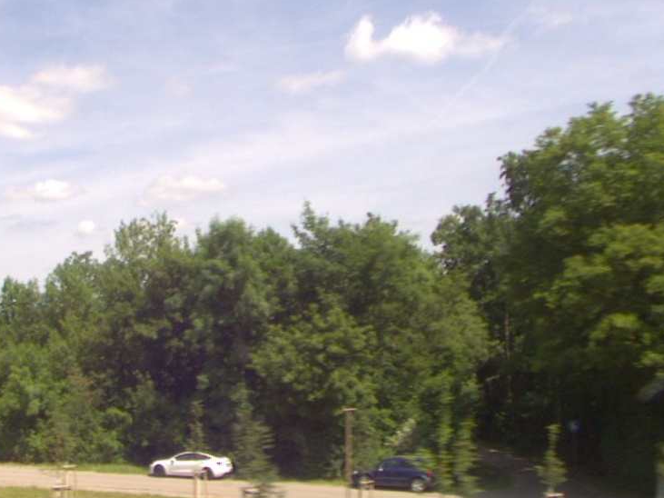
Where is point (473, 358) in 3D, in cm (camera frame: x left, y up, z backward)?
(-807, -620, -5399)

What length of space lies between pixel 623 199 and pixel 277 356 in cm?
1900

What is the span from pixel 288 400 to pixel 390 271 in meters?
9.53

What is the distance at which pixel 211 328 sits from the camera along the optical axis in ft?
161

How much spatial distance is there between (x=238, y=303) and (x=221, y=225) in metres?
4.26

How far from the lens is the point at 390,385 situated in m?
52.0

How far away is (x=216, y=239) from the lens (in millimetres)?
49821

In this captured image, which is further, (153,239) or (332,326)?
(153,239)

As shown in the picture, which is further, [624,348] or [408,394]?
[408,394]

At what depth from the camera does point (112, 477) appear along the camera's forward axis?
47321 millimetres

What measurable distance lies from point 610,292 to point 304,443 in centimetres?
1746

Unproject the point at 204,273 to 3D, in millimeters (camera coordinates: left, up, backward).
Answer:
(6943, -1222, -48775)

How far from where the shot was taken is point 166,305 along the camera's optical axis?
176 ft

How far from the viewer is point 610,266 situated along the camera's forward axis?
39.7 meters

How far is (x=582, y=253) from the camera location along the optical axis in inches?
1757

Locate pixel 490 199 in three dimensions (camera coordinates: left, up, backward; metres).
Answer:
(-12.40, 3.60, -76.98)

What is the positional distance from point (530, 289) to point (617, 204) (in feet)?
16.7

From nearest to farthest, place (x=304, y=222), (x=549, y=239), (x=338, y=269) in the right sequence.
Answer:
(x=549, y=239) < (x=338, y=269) < (x=304, y=222)

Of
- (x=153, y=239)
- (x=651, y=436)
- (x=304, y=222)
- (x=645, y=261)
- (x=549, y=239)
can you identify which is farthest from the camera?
(x=153, y=239)

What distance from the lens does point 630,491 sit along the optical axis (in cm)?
4470

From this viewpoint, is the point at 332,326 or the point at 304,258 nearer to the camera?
the point at 332,326

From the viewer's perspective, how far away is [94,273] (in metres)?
72.9

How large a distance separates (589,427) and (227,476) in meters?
21.0
